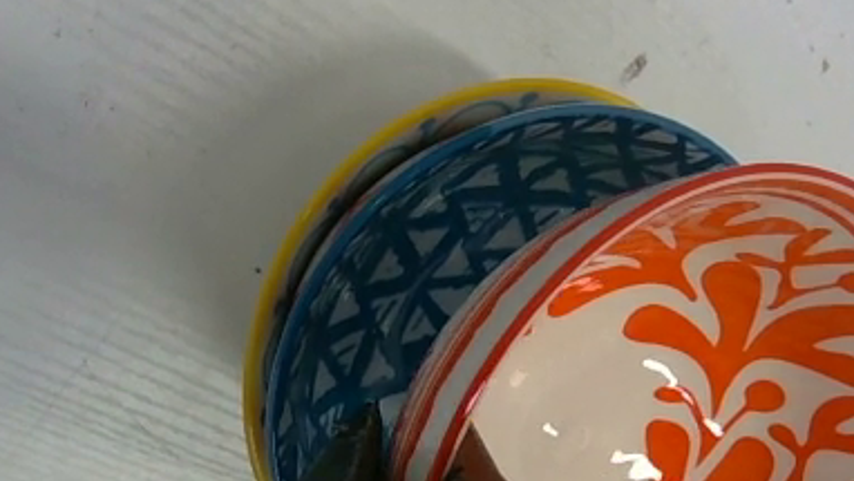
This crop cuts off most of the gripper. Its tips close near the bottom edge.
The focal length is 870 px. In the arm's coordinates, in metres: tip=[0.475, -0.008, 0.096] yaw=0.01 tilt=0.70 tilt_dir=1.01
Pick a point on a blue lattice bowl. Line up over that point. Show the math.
Blue lattice bowl: at (470, 202)
Where the gripper would land: (279, 337)
Offset right in the picture: about 0.018 m
Offset up in the picture: about 0.042 m
Picture right, in the arm's axes = (cos(yaw), sin(yaw)) = (cos(0.01), sin(0.01)) = (1.000, 0.010)
Picture up, in the arm's axes = (-sin(yaw), cos(yaw)) = (-0.010, 1.000)
Move = offset right * picture right + offset up * picture up = 0.018 * (1.000, 0.010) + 0.042 * (-0.010, 1.000) = (0.018, 0.042) m
Goal = tip + move = (0.475, -0.008) + (0.018, 0.042) = (0.493, 0.034) m
Distance to move = sqrt(0.018^2 + 0.042^2) = 0.046 m
Lined up before moving (within 0.02 m)? 0.046 >= 0.02, so no
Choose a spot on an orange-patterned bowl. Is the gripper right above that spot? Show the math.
Orange-patterned bowl: at (709, 372)
Where the gripper would land: (279, 337)
Offset right in the picture: about 0.070 m
Offset up in the picture: about 0.005 m (as if seen from straight overhead; perspective puts the point's pixel below the landing spot)
Picture right, in the arm's axes = (cos(yaw), sin(yaw)) = (cos(0.01), sin(0.01)) = (1.000, 0.010)
Picture up, in the arm's axes = (-sin(yaw), cos(yaw)) = (-0.010, 1.000)
Move = offset right * picture right + offset up * picture up = 0.070 * (1.000, 0.010) + 0.005 * (-0.010, 1.000) = (0.070, 0.006) m
Goal = tip + move = (0.475, -0.008) + (0.070, 0.006) = (0.545, -0.002) m
Distance to move = sqrt(0.070^2 + 0.006^2) = 0.070 m
Lined up (within 0.02 m)? 0.070 >= 0.02, so no
